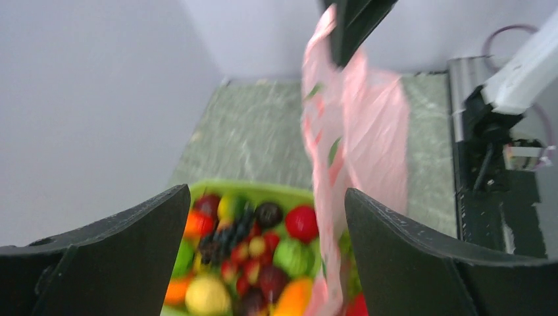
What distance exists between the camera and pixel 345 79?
28.9 centimetres

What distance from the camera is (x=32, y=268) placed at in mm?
55

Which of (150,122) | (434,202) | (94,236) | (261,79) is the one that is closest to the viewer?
(94,236)

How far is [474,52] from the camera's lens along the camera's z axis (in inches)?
28.40

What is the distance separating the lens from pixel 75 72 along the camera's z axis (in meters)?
0.558

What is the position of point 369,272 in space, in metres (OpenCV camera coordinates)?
(0.036, 0.044, 0.110)

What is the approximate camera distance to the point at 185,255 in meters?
0.537

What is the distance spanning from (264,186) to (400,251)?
52.7 centimetres

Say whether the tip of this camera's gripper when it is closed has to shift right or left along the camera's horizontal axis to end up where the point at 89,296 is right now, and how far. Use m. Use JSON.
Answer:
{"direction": "left", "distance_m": 0.042}

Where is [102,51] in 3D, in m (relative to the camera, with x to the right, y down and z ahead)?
(-0.379, -0.233, 0.605)

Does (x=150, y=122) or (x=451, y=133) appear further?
(x=150, y=122)

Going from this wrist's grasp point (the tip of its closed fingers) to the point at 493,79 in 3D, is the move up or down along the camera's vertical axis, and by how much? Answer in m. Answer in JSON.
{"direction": "up", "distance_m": 0.151}

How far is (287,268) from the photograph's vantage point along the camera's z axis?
19.94 inches

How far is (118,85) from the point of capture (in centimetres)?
64.6

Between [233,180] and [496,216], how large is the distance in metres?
0.563

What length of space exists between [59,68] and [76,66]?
0.106 ft

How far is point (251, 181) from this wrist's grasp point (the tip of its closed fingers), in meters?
0.575

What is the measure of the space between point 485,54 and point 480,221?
46.2 centimetres

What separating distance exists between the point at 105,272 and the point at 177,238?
0.055 m

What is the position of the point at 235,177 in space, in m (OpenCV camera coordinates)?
(-0.112, 0.046, 0.742)

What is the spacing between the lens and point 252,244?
53.2cm

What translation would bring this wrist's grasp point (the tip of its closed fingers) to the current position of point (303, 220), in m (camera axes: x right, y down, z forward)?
(0.055, 0.098, 0.396)

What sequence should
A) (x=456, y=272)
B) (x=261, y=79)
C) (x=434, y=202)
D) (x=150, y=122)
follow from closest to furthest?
(x=456, y=272) < (x=434, y=202) < (x=150, y=122) < (x=261, y=79)

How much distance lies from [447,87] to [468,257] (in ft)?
2.545

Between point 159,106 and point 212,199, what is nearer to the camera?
point 212,199

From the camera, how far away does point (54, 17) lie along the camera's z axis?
520 millimetres
